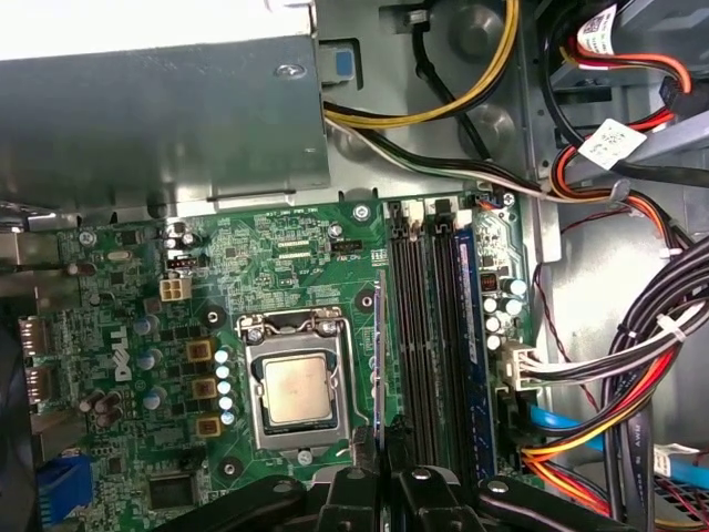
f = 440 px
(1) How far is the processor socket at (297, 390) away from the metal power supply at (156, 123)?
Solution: 140 millimeters
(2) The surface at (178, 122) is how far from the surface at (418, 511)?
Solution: 104 millimeters
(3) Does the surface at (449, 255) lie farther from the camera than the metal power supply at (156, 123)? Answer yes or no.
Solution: yes
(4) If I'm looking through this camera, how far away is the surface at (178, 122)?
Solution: 108 millimeters
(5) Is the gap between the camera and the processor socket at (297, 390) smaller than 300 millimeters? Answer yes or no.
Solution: yes
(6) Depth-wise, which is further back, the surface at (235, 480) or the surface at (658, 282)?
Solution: the surface at (235, 480)
